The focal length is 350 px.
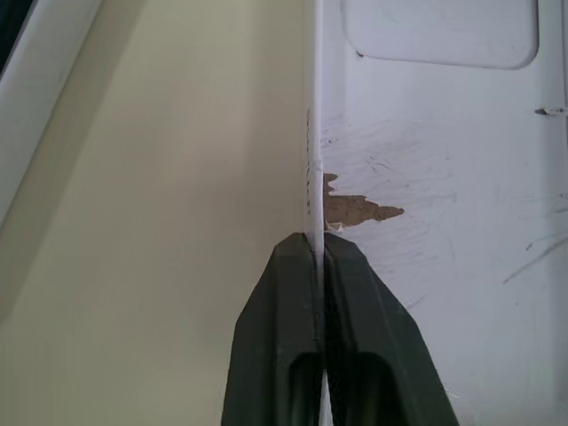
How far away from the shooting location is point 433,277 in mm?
117

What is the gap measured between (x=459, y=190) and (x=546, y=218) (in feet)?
0.121

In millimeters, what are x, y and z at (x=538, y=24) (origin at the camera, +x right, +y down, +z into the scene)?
(99, -72, 133)

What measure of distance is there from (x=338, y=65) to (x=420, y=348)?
95mm

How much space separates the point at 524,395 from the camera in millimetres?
119

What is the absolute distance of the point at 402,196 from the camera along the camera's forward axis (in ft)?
0.379

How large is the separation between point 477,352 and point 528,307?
0.081 feet

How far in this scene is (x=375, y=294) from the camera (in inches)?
2.68

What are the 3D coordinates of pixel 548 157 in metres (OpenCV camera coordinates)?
(0.100, -0.021, 0.129)

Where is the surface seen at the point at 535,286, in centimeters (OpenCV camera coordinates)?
(9.0, 2.6, 12.2)

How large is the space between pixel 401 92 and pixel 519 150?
1.94 inches

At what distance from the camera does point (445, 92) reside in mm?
125

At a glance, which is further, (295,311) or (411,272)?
(411,272)

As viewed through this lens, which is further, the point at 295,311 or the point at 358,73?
the point at 358,73

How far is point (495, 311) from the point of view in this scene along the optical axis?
0.391 feet

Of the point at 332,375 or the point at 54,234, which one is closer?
the point at 332,375

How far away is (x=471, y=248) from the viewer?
11.8cm

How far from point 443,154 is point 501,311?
58 mm

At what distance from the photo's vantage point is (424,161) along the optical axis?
11.9cm

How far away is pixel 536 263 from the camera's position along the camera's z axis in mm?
123
